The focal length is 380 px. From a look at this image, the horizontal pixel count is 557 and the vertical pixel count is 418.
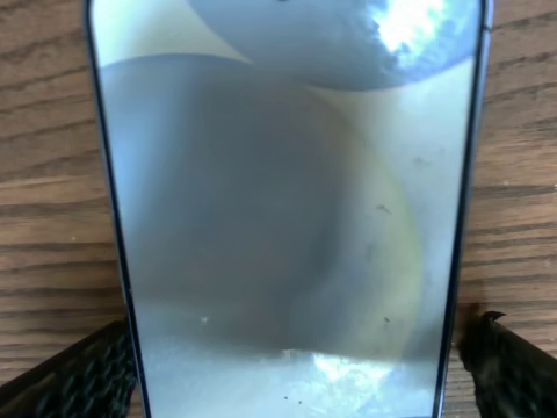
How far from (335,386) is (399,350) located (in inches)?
0.68

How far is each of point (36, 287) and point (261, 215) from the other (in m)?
0.065

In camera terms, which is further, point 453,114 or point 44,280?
point 44,280

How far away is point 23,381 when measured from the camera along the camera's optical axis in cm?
6.7

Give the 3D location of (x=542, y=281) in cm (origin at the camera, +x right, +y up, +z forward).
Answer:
(6.6, -1.8, 9.1)

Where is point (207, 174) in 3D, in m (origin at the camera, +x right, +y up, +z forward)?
(-0.014, 0.007, 0.077)

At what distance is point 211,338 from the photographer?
0.086m

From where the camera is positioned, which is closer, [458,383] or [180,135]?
[180,135]

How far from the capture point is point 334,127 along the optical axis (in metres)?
0.073

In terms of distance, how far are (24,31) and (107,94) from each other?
1.04 inches

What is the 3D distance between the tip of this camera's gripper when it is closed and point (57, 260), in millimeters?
62

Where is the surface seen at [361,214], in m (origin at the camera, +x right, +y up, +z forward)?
(0.017, -0.001, 0.077)

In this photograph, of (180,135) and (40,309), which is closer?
(180,135)

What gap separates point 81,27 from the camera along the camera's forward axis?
8.1 cm

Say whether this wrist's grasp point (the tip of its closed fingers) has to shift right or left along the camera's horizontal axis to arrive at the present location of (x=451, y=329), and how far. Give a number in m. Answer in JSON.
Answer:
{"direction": "right", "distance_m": 0.041}

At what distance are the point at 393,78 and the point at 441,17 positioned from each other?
0.046ft

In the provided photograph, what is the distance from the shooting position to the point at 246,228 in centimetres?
7.9

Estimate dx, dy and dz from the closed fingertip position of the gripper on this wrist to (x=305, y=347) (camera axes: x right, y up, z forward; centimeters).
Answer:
(0.4, 0.2, -1.0)

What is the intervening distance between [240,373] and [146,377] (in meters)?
0.024

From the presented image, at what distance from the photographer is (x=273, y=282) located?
82 mm

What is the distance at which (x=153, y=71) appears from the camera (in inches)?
2.88

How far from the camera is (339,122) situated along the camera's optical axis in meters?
0.073

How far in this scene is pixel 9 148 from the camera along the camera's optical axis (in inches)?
3.50

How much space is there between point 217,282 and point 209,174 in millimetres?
24
